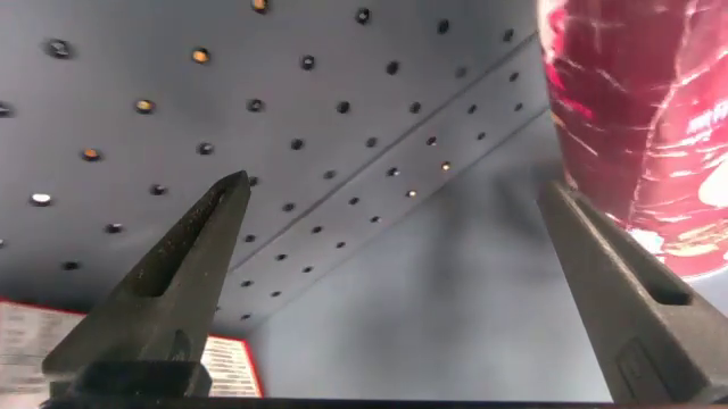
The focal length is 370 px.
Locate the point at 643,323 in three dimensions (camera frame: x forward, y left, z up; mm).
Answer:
(75, -56, -23)

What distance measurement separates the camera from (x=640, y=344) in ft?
0.248

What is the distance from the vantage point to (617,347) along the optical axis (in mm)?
84

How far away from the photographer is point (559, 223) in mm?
110

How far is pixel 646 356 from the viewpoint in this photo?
0.243 ft

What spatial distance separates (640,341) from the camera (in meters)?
0.076

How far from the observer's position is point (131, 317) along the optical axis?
7.0 cm

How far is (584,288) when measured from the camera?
0.097m

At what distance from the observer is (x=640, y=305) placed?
75 mm

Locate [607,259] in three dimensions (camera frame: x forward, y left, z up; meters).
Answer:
(0.086, -0.057, -0.012)

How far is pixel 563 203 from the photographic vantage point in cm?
10.7
